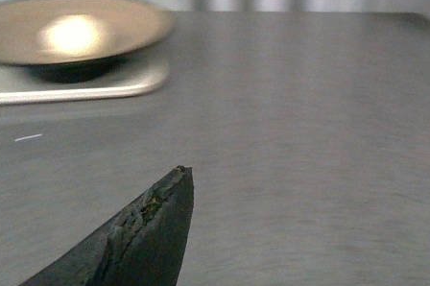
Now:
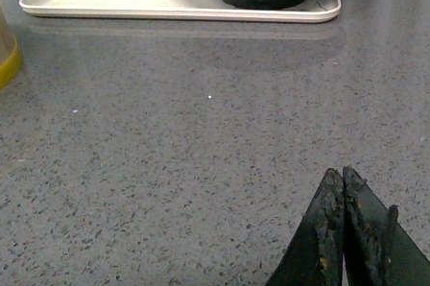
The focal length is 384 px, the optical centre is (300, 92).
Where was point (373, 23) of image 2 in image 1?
[204, 87]
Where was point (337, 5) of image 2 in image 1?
[164, 70]
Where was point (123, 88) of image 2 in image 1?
out of view
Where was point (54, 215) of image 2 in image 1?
out of view
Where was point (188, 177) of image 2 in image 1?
out of view
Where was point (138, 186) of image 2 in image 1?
out of view
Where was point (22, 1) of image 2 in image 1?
out of view
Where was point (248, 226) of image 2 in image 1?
out of view
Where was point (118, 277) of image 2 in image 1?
out of view
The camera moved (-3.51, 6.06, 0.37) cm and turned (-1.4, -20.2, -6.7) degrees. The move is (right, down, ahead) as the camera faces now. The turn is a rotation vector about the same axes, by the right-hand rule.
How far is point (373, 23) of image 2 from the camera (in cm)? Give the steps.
Match in image 1: (204, 87)
Lens distortion: small
With the camera's turn undone = (204, 87) rotated by (1.4, 20.2, 6.7) degrees = (343, 75)
Disparity in y = 75 - 23 = 52 px
Pixels from centre = 75 - 92 = -17 px
Depth = (focal length · move down - pixels from centre · move ahead) / disparity = (384 · 6.06 - (-17) · 0.37) / 52 = (2327.04 - (-6.29)) / 52 = 2333.33 / 52 = 44.9 cm
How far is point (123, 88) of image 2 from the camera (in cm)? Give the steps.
Match in image 1: out of view, so can't triangulate
Depth ≈ 31.0 cm
